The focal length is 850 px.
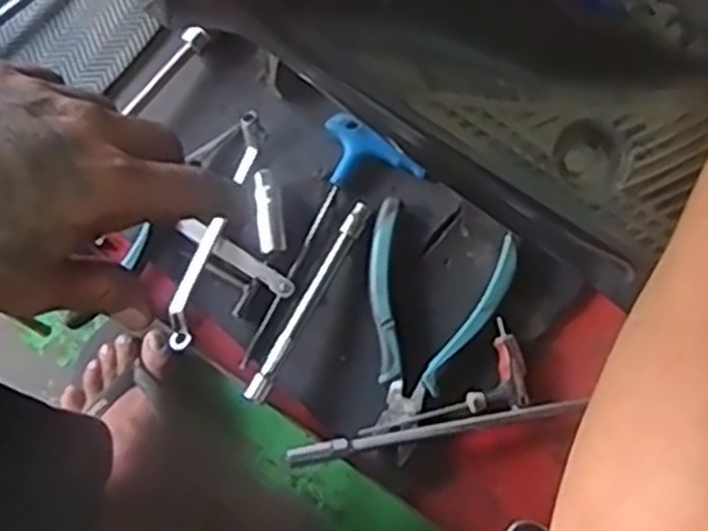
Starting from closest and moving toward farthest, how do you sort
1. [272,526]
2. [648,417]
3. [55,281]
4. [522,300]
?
[648,417], [55,281], [522,300], [272,526]

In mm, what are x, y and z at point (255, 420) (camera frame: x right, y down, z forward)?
(-90, 141, 786)

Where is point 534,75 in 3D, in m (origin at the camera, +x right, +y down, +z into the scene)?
(0.072, -0.076, 0.337)

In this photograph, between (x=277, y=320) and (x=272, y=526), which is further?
(x=272, y=526)

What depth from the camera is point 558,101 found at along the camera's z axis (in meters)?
0.34

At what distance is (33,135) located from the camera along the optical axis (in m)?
0.30

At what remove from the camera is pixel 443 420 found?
601 millimetres

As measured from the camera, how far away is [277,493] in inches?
30.56

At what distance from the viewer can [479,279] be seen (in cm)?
63.1

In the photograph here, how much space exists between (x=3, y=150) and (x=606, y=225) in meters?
0.23

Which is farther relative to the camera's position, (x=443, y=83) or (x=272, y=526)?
(x=272, y=526)

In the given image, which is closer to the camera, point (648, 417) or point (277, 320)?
point (648, 417)

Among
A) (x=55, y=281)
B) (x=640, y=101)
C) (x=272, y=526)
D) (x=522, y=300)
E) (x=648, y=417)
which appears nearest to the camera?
(x=648, y=417)

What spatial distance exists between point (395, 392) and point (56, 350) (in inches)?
15.38

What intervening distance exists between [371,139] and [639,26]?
35.9 cm

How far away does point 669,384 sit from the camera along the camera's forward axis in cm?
26.5

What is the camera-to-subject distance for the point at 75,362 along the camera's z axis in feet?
2.66

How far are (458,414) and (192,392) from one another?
286mm

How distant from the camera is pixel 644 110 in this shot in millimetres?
343

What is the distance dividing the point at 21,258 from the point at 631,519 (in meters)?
0.21

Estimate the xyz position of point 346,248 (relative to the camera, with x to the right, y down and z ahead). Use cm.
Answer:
(-0.5, -1.3, 63.3)

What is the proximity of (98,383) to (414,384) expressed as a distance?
0.33m

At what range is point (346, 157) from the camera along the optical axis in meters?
0.66
